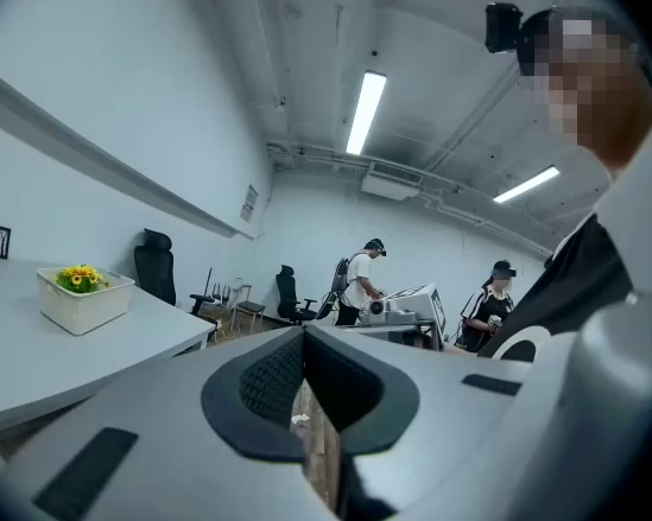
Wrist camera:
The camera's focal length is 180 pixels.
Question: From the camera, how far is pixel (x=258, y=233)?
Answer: Roughly 3263 millimeters.

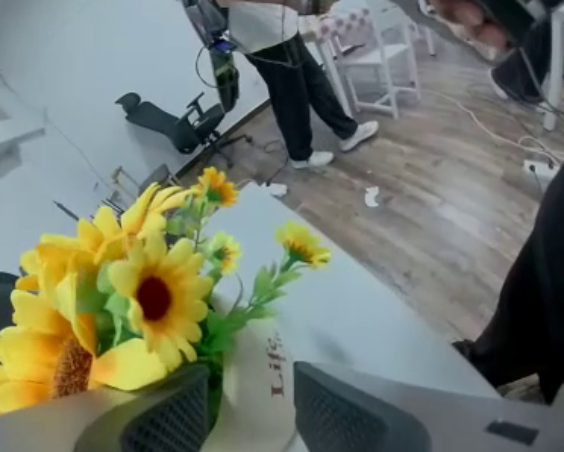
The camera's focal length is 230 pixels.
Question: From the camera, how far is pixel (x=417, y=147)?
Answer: Roughly 1365 millimeters.

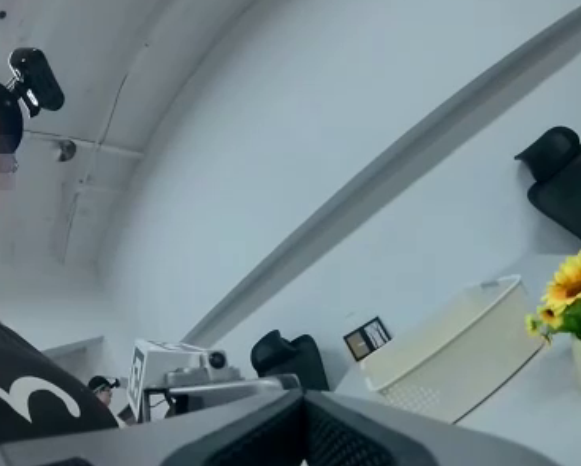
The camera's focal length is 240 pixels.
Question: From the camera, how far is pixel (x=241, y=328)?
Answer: Roughly 1481 millimeters.

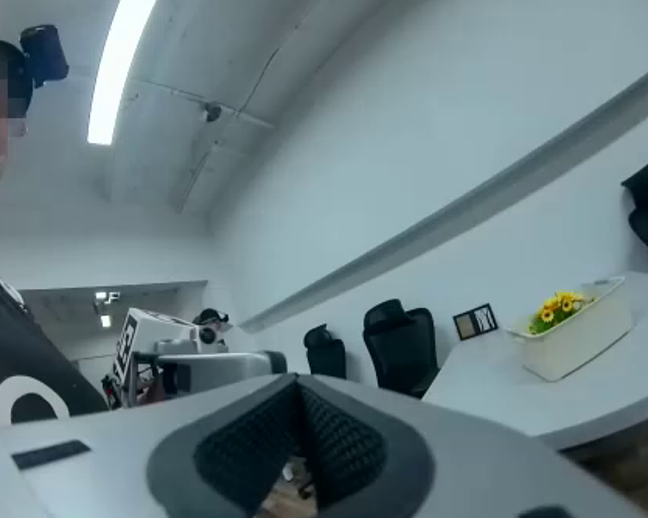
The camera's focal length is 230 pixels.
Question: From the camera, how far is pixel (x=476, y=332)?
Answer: Roughly 1192 millimeters.

